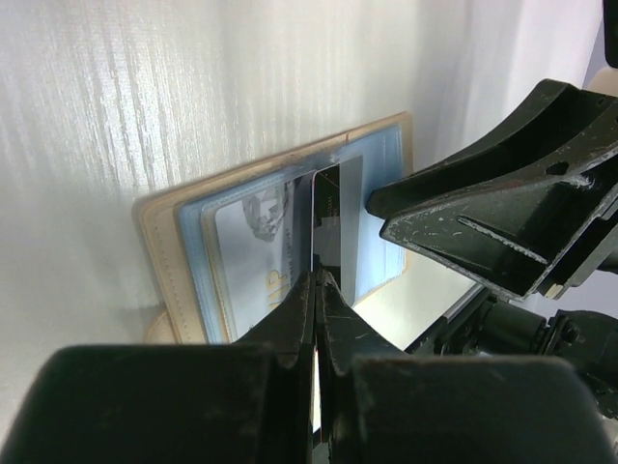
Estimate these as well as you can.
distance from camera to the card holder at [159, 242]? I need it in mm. 127 millimeters
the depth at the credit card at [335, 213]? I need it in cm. 18.4 centimeters
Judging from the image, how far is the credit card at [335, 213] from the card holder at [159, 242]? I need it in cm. 8.5 centimeters
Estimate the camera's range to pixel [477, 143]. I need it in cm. 20.8 centimeters
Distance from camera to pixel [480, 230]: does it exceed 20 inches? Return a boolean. false
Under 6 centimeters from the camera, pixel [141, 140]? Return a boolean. false
